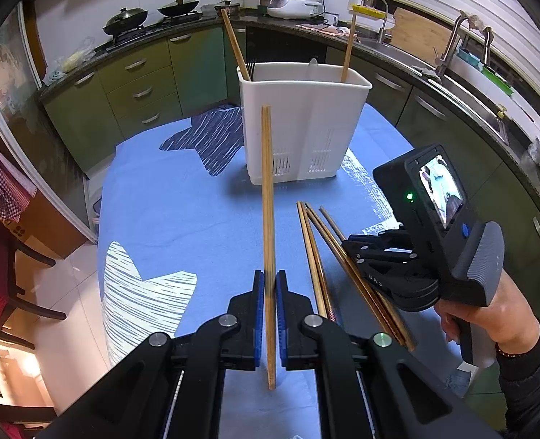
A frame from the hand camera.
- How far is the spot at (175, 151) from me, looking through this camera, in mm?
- around 355 mm
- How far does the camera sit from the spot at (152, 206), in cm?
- around 29.3 cm
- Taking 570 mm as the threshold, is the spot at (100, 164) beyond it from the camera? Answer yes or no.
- yes
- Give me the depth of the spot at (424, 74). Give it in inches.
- around 20.7 in
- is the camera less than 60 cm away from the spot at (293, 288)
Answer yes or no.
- yes
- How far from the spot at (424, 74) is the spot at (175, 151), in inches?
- around 33.2 in
